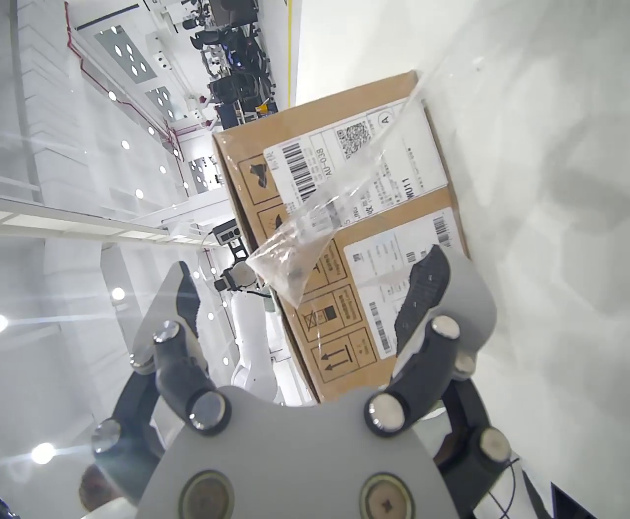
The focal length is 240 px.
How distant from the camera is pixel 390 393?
6.1 cm

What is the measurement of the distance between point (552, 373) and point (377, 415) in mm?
194

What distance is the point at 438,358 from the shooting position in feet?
0.22

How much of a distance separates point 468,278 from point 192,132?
736.0 cm

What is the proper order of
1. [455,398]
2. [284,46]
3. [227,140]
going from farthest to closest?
[284,46]
[227,140]
[455,398]

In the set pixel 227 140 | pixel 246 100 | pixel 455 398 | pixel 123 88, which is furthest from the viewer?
pixel 123 88

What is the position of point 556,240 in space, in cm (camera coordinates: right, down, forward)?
(14.1, -0.6, 12.1)

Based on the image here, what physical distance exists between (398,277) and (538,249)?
89 mm

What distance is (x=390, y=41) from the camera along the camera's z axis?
0.18 m

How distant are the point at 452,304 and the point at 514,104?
0.402ft

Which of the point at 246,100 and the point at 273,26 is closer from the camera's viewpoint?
the point at 273,26

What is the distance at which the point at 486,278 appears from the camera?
0.604 feet

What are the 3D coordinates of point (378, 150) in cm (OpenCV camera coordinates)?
(5.3, -7.5, 17.1)

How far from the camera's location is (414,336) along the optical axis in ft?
0.25

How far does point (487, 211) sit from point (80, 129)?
6016 millimetres

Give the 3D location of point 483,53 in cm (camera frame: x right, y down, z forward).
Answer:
(9.9, -11.2, 11.9)

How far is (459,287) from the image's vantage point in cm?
7.9

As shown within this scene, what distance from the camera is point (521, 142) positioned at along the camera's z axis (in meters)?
0.12

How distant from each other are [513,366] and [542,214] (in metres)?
0.14

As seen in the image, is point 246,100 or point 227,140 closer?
point 227,140

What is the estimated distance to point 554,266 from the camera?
0.13 m

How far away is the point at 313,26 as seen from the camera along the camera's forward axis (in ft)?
1.00

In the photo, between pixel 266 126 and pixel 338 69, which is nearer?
pixel 266 126
